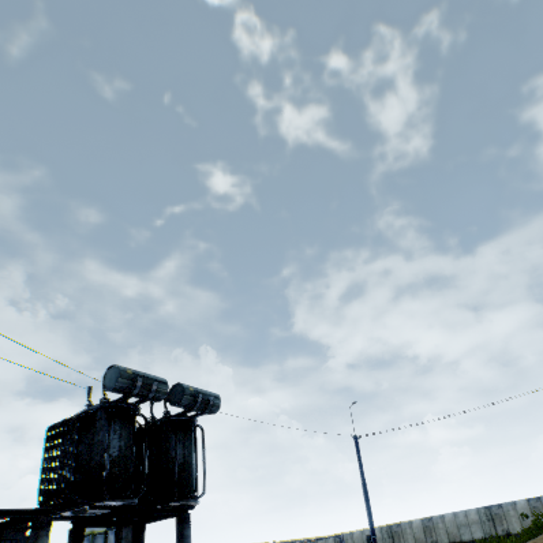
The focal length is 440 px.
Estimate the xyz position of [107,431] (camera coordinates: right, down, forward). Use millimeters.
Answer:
(-4713, 4737, 12731)

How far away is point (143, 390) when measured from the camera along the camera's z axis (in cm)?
1334

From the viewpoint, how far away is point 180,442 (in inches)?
567

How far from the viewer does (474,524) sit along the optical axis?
126ft

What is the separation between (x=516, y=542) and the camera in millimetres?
14986

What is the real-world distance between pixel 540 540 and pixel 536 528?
1.63 feet

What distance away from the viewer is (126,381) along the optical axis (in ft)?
42.4

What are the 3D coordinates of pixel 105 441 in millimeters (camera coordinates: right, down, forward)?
(-4710, 4964, 12576)

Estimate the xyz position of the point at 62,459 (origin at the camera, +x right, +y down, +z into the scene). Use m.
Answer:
(-5.89, 5.42, 12.51)

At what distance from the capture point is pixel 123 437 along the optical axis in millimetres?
12805

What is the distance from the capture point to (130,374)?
43.0 ft

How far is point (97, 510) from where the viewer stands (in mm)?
12462

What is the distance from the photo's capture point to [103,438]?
1265 cm
